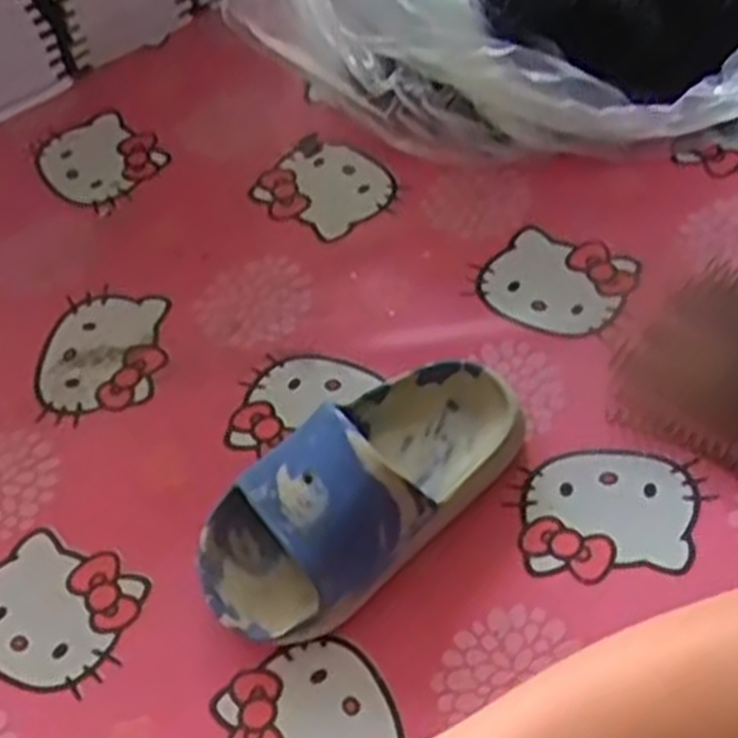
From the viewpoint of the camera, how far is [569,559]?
1.533 ft

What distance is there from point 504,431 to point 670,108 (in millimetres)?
222

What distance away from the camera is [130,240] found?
2.038 feet

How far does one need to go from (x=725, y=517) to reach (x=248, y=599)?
0.230 meters

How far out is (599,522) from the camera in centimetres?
47.5

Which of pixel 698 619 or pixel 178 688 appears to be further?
pixel 178 688

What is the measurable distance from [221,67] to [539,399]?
0.356 metres

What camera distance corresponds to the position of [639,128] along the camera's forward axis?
0.583 metres

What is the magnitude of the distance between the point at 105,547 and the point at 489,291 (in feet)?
0.824

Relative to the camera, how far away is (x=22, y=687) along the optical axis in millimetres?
455

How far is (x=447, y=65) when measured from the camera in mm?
603

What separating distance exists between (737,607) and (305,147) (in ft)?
1.474

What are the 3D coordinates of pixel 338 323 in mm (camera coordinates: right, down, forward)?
(-17, -26, 566)

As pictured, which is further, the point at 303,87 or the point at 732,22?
the point at 303,87

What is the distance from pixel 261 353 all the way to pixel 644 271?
0.719 ft

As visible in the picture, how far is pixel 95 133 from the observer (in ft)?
2.231

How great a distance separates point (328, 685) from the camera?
17.42 inches

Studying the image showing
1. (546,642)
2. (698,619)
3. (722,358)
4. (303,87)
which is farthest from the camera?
(303,87)

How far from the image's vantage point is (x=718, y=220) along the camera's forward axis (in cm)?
59.1

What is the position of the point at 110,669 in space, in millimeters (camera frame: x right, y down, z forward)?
(-120, 139, 458)

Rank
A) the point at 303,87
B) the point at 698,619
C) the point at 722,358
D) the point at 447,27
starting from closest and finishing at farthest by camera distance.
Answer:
the point at 698,619, the point at 722,358, the point at 447,27, the point at 303,87

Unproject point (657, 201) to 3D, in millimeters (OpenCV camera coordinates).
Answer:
(171, -99, 594)

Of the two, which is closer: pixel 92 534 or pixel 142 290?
pixel 92 534
